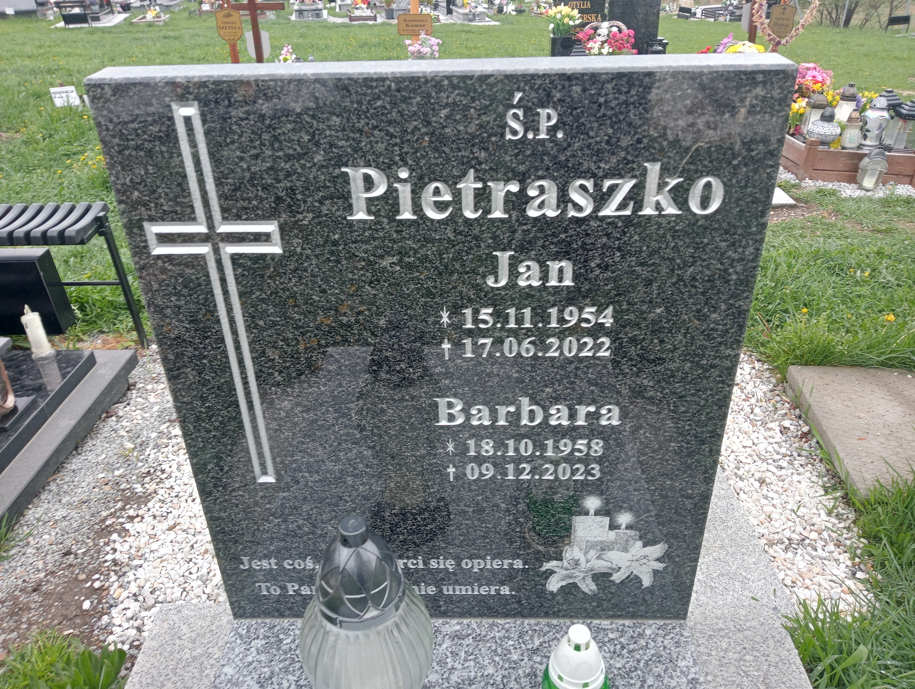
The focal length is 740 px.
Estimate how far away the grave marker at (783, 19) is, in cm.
581.1
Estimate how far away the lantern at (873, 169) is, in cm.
356.8
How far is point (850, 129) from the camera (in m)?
3.62
